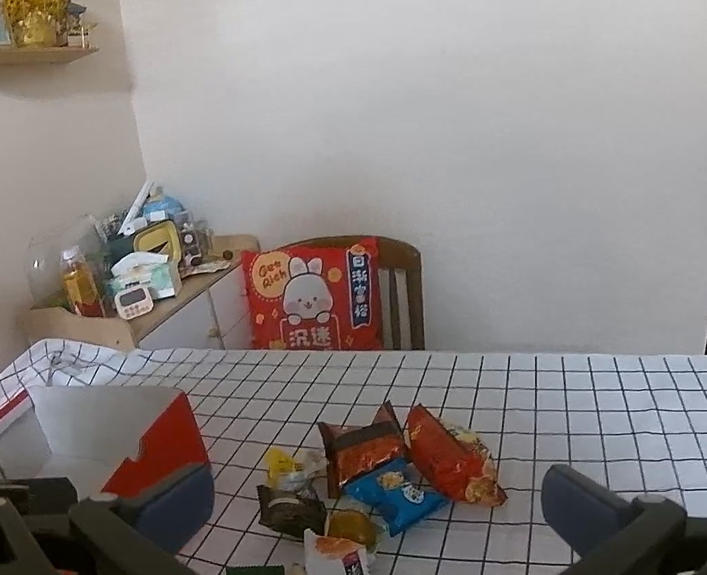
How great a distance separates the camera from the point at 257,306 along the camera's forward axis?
1.308 meters

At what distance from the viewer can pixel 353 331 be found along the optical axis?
127.6cm

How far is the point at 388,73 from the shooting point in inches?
46.80

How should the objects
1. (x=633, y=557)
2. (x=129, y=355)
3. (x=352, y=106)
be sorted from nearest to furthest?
(x=633, y=557)
(x=129, y=355)
(x=352, y=106)

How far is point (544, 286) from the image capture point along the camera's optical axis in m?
1.263

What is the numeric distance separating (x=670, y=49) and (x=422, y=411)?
111.0 cm

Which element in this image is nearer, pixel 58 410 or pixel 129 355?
pixel 58 410

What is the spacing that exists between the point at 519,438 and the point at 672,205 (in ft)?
3.069

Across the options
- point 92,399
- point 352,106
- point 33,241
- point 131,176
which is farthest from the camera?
point 131,176

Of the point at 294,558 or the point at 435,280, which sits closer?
the point at 294,558

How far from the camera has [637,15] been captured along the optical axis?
0.968 meters

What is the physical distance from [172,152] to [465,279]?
2.973 ft

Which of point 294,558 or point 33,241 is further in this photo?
point 33,241

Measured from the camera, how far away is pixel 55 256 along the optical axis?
0.970 m

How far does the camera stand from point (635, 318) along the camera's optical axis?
1.219 m

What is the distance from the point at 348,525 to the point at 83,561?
0.367 meters

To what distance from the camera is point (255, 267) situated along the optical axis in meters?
1.306

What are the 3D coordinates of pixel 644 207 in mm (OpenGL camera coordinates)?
(719, 219, -1125)

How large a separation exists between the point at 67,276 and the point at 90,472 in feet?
1.661

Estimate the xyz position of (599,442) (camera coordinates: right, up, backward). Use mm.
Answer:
(262, -160, -482)

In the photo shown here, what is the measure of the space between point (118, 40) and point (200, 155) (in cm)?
46.6

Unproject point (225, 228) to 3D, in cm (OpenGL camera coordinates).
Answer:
(-36.8, 17.6, -144.4)

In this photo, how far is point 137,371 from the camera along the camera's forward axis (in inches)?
32.15
